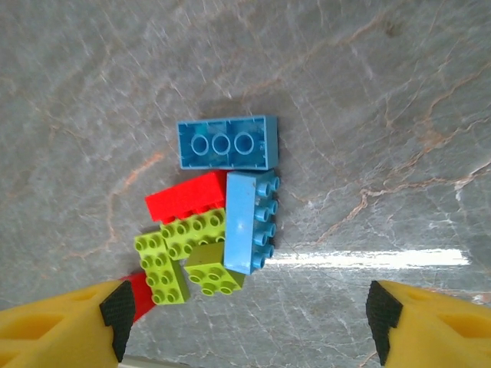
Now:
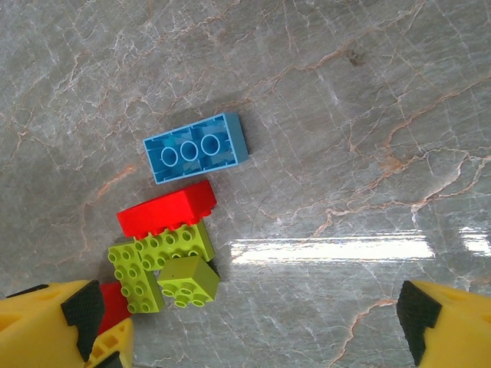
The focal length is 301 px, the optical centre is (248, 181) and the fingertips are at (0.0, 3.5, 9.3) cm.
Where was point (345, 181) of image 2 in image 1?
[381, 159]
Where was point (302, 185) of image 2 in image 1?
[335, 166]
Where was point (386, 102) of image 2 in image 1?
[425, 72]
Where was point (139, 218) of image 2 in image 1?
[167, 202]
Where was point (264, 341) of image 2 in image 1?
[293, 334]
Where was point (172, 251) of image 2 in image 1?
[199, 238]
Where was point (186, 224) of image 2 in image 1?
[214, 208]
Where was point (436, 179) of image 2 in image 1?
[483, 152]
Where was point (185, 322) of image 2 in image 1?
[210, 315]
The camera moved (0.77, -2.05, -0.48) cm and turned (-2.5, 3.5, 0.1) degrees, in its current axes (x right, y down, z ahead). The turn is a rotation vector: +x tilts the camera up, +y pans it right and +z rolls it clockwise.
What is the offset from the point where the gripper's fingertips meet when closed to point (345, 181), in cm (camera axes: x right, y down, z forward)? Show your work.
Match in image 1: (381, 159)
Lens distortion: small
Without the rotation = (381, 159) rotated by (2.5, -3.5, -0.1) degrees = (360, 146)
Disparity in y = 146 - 181 = -35 px
Pixels from centre = 146 - 181 = -35 px
Depth = (focal length * move down - pixels from centre * move ahead) / disparity = (301 * (-2.05) - (-35) * (-0.48)) / (-35) = (-617.05 - 16.8) / (-35) = -633.85 / (-35) = 18.1 cm
Right of the camera = (x - centre x) * depth / focal length = (345 - 248) * 18.1 / 301 = 5.8 cm
Down from the camera = (y - centre y) * depth / focal length = (181 - 181) * 18.1 / 301 = 0.0 cm
From the fingertips = (right, down, depth) - fingertips = (5.8, 0.0, 18.1) - (0.0, 3.5, 9.3) = (5.8, -3.5, 8.8) cm
Between the fingers? no
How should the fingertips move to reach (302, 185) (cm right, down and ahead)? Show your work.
Match in image 1: (335, 166)
Lens distortion: small
Without the rotation = (335, 166) rotated by (2.5, -3.5, -0.1) degrees = (316, 153)
Disparity in y = 153 - 185 = -32 px
Pixels from centre = 153 - 181 = -28 px
Depth = (focal length * move down - pixels from centre * move ahead) / disparity = (301 * (-2.05) - (-28) * (-0.48)) / (-32) = (-617.05 - 13.44) / (-32) = -630.49 / (-32) = 19.7 cm
Right of the camera = (x - centre x) * depth / focal length = (302 - 248) * 19.7 / 301 = 3.5 cm
Down from the camera = (y - centre y) * depth / focal length = (185 - 181) * 19.7 / 301 = 0.3 cm
From the fingertips = (right, down, depth) - fingertips = (3.5, 0.3, 19.7) - (0.0, 3.5, 9.3) = (3.5, -3.2, 10.4) cm
Between the fingers? no
